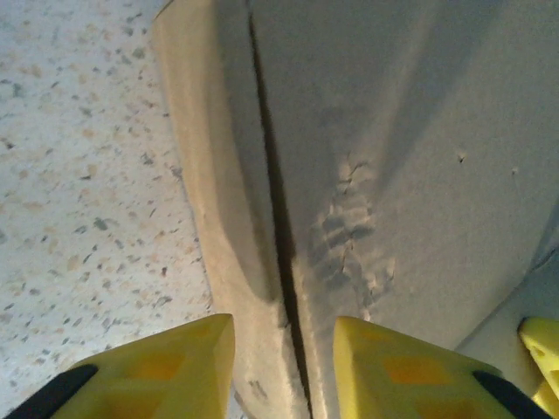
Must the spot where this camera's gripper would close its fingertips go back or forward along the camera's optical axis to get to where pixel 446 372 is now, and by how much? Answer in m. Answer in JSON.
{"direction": "back", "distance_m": 0.031}

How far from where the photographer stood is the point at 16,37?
0.092 meters

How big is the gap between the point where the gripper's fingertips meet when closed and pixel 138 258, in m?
0.062

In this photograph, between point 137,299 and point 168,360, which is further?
point 137,299

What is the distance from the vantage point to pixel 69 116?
0.103 meters

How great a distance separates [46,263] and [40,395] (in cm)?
6.3

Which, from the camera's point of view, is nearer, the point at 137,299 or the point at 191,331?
the point at 191,331

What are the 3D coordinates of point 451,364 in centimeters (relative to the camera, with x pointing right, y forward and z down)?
(3.3, 6.4, 3.0)

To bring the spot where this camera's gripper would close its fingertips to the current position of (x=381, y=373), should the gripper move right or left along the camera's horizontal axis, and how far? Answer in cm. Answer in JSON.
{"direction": "right", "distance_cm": 1.8}

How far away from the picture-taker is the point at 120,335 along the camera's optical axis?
12.4cm

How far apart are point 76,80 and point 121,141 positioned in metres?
0.022

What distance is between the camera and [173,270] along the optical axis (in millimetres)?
132

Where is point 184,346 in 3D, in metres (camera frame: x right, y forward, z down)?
(-0.020, 0.071, 0.029)

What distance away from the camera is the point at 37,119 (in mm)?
98

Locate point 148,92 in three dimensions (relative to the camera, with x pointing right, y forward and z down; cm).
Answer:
(-4.5, 11.5, -4.0)

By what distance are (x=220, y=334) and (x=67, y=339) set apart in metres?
0.070

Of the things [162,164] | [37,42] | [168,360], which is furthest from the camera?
[162,164]

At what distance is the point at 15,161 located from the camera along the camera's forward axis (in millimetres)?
97

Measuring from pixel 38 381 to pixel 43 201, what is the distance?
0.060 m

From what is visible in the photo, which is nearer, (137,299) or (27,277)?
(27,277)

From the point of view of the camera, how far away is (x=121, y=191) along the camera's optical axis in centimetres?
11.6

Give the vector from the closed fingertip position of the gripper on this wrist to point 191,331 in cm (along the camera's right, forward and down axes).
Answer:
(-2.2, -1.4, -0.6)

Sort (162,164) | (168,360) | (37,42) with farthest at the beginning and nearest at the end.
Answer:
(162,164)
(37,42)
(168,360)

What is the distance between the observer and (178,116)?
0.114 meters

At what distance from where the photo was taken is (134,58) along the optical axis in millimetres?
110

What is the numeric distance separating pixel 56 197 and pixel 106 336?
0.052 meters

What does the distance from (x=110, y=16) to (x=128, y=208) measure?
0.061 meters
